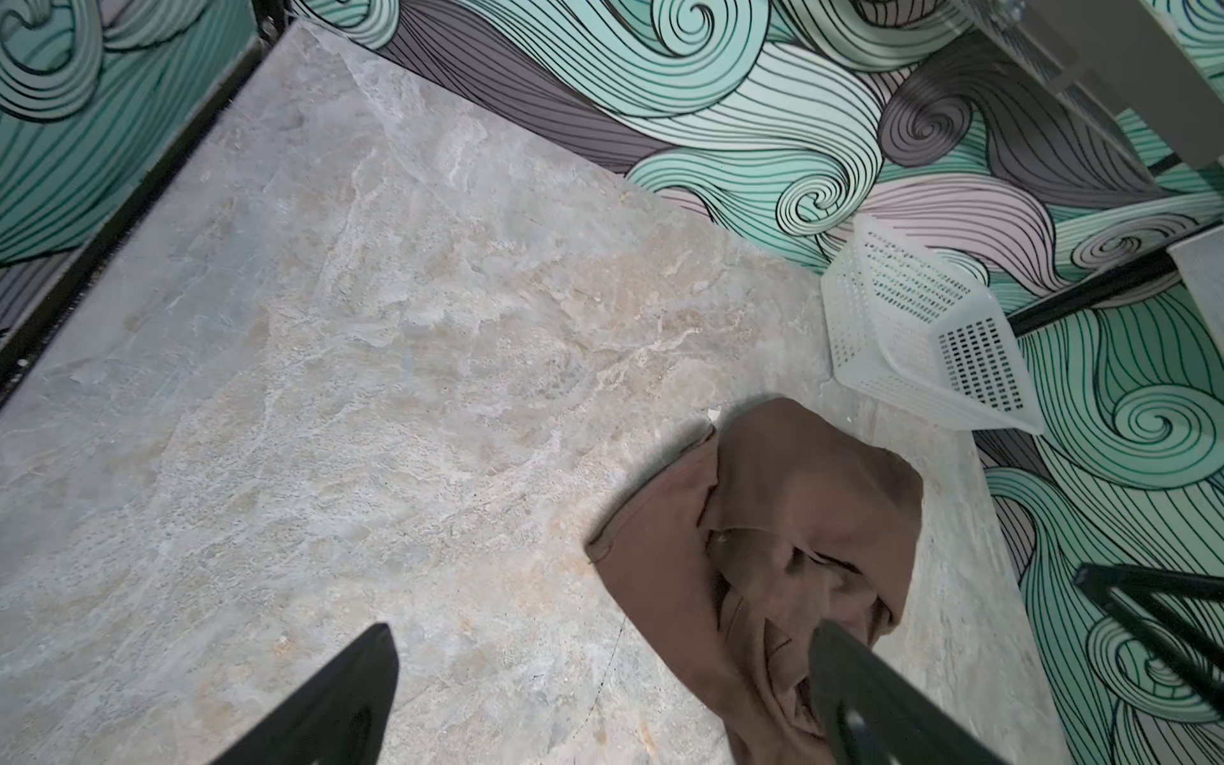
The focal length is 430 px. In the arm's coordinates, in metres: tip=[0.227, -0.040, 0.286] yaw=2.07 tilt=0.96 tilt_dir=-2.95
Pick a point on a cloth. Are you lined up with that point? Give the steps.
Cloth: at (767, 537)
Where the gripper would land if it went straight down: (450, 616)
Offset right in the image ≈ 0.258 m
Offset up in the image ≈ 0.057 m
Image right, in the arm's axes = (cos(yaw), sin(yaw)) = (cos(2.07), sin(2.07)) = (-0.479, 0.878)
Image up, in the arm's axes = (-sin(yaw), cos(yaw)) = (-0.878, -0.479)
Move = offset right × image right + offset up × image up = 0.258 × (-0.479, 0.878) + 0.057 × (-0.878, -0.479) = (-0.174, 0.199) m
Target = tip + move = (0.227, -0.040) + (-0.174, 0.199) = (0.053, 0.159) m
Distance to move = √((-0.174)² + 0.199²) = 0.264 m
Lined up (within 0.02 m)? 0.264 ≥ 0.02, so no
